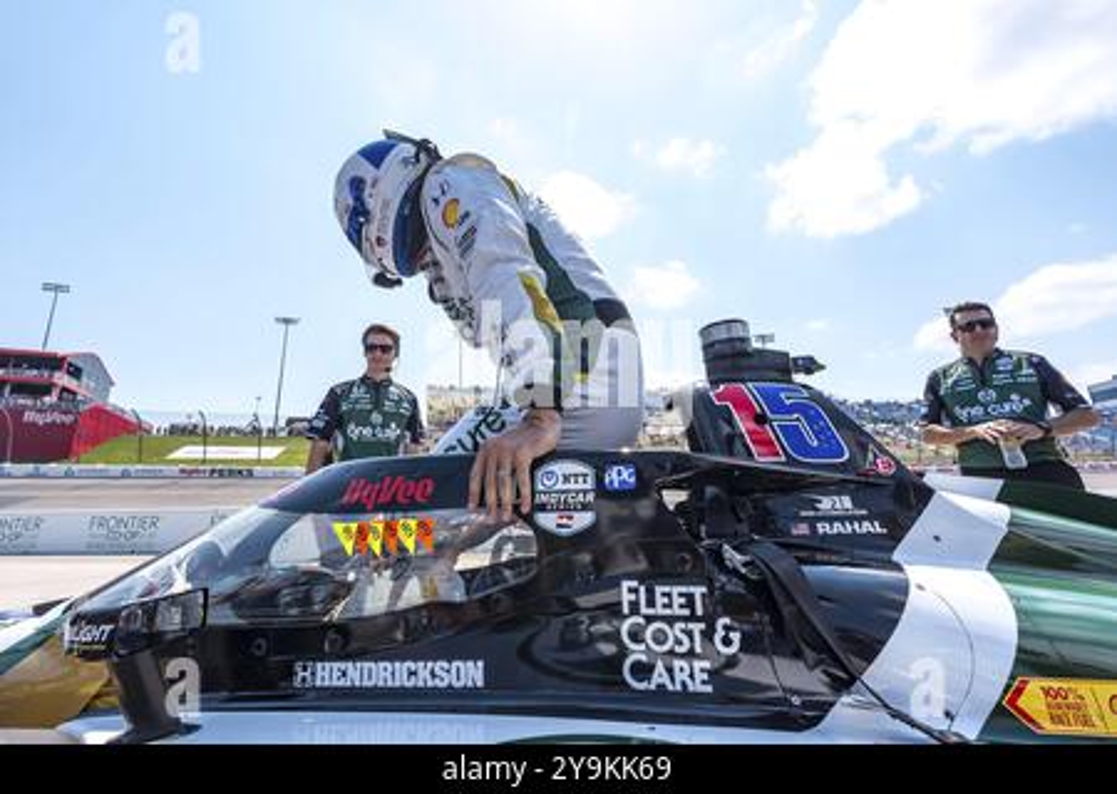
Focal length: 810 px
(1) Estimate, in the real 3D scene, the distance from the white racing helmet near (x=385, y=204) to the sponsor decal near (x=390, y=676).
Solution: ~1.01 m
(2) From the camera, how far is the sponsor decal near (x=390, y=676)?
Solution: ~1.21 m
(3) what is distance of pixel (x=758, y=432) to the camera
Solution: ~1.57 m
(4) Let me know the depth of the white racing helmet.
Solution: ~1.76 m
